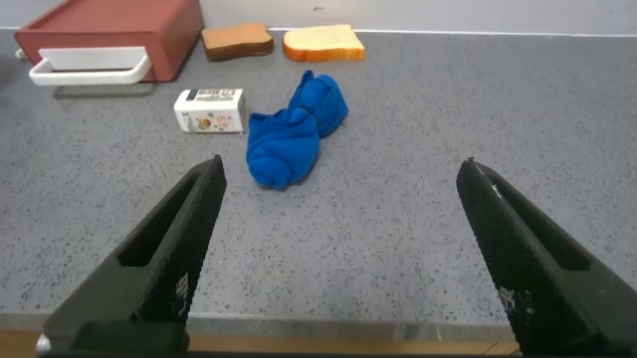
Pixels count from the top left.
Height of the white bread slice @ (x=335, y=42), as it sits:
0.022 meters
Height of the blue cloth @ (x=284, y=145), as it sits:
0.052 meters
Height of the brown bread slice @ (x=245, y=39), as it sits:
0.028 meters
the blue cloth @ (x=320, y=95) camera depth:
0.366 meters
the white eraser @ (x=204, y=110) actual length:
0.086 meters
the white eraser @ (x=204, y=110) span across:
0.052 meters
